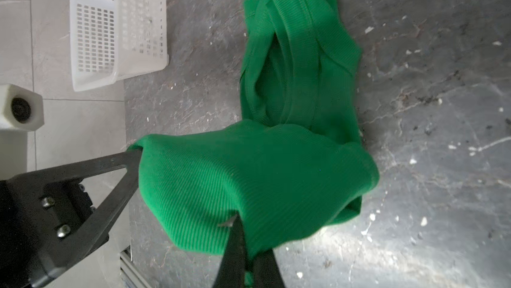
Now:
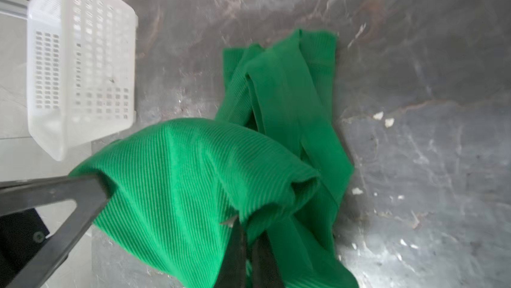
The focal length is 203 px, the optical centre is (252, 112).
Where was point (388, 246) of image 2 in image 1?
[398, 63]
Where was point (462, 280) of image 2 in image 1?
[458, 60]
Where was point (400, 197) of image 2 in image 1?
[405, 19]
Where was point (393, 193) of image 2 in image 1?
[399, 19]
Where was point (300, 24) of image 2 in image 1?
out of view
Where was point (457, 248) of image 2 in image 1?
[452, 37]
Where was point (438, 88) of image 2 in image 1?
out of view
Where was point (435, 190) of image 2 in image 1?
[433, 0]
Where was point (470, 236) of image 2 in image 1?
[462, 22]
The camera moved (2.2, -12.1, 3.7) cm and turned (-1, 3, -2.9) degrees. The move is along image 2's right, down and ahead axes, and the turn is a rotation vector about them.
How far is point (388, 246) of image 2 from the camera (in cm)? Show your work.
Match in image 1: (398, 63)
Lens distortion: small, but non-square pixels can throw off triangulation
Depth ~ 13.8 cm
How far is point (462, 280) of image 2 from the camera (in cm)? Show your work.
Match in image 1: (458, 60)
Lens distortion: small, but non-square pixels can throw off triangulation
Depth ~ 11.7 cm
